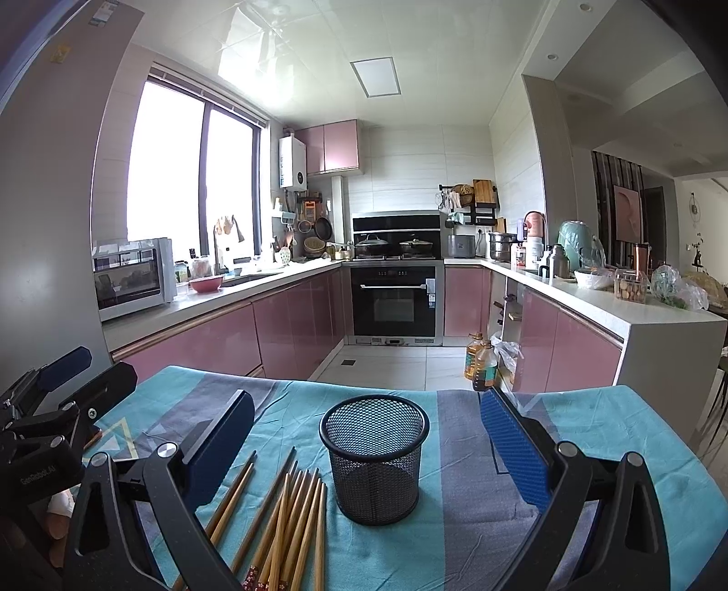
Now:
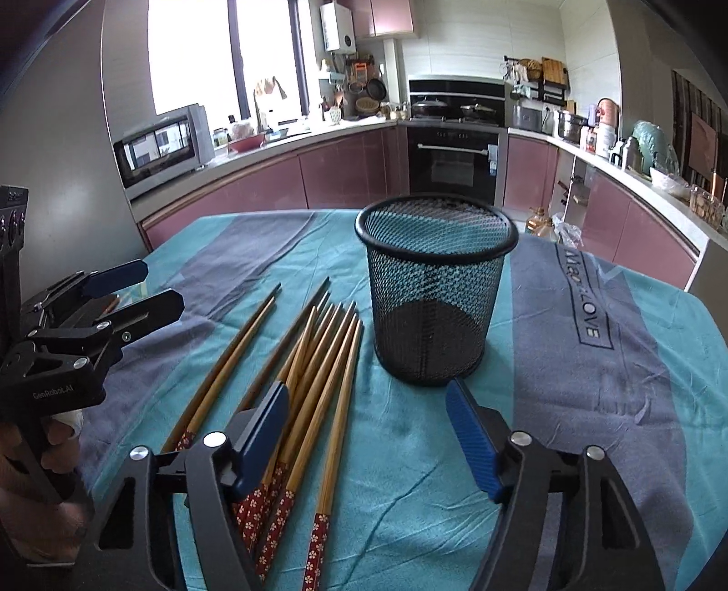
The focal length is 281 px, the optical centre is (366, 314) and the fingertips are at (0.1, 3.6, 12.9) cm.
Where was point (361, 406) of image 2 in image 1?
[333, 543]
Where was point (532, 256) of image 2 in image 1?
[457, 411]
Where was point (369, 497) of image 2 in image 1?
out of view
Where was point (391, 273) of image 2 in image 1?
[346, 466]
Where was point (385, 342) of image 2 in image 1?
[345, 500]
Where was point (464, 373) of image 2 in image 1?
[404, 513]
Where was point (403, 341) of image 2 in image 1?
[358, 498]
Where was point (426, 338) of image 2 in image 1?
[372, 498]
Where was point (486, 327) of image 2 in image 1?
[417, 480]
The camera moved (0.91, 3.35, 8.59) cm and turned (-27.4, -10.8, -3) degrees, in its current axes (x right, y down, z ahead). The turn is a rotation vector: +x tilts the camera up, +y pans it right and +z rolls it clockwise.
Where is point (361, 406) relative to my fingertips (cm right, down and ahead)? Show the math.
Same point in image 1: (333, 543)
Lens distortion: too large to triangulate
Estimated depth ≈ 16.9 cm
Right of the camera ≈ -0.3 cm
Down from the camera ≈ 5.7 cm
From the fingertips = (right, down, depth) - fingertips = (-0.3, 5.7, 16.9) - (0.1, 3.6, 12.9) = (-0.4, 2.1, 4.0) cm
Between the fingers? no
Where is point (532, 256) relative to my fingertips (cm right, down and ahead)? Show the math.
Same point in image 1: (457, 411)
Lens distortion: too large to triangulate
Estimated depth ≈ 26.3 cm
Right of the camera ≈ 18.1 cm
Down from the camera ≈ -6.4 cm
From the fingertips = (right, down, depth) - fingertips = (18.1, -6.4, 26.3) - (0.1, 3.6, 12.9) = (18.0, -10.0, 13.4) cm
Between the fingers? no
